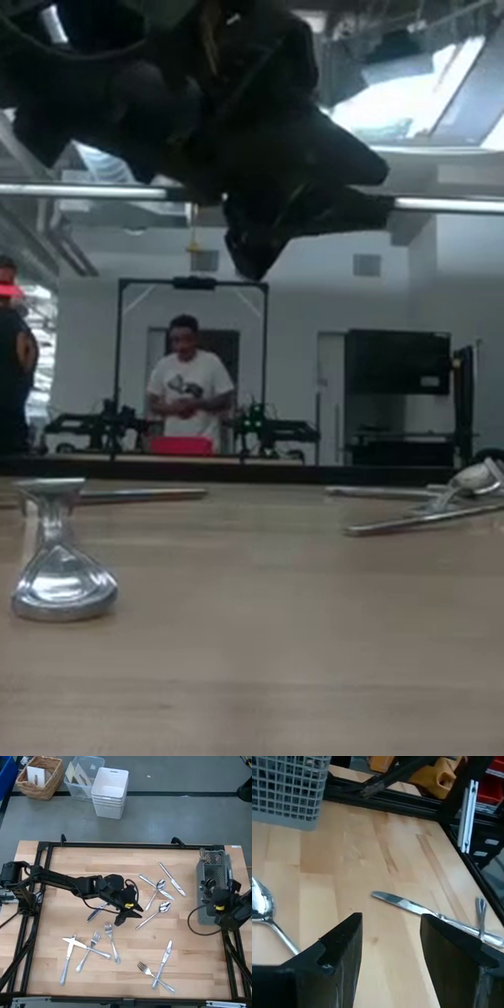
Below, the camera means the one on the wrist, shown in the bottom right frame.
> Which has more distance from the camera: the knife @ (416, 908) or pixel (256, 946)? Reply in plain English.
Of pixel (256, 946) and the knife @ (416, 908), the more distant from the viewpoint is the knife @ (416, 908).
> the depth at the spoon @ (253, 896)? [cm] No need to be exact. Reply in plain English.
The spoon @ (253, 896) is at a depth of 23 cm.
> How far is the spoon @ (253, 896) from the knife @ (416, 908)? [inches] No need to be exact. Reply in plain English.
The vector from the spoon @ (253, 896) to the knife @ (416, 908) has a length of 9 in.
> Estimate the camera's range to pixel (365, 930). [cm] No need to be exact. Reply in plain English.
From the viewpoint of this photo, pixel (365, 930) is 28 cm away.
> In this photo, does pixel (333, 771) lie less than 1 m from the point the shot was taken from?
Yes.
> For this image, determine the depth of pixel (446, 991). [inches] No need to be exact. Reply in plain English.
The z-distance from the camera to pixel (446, 991) is 3 in.
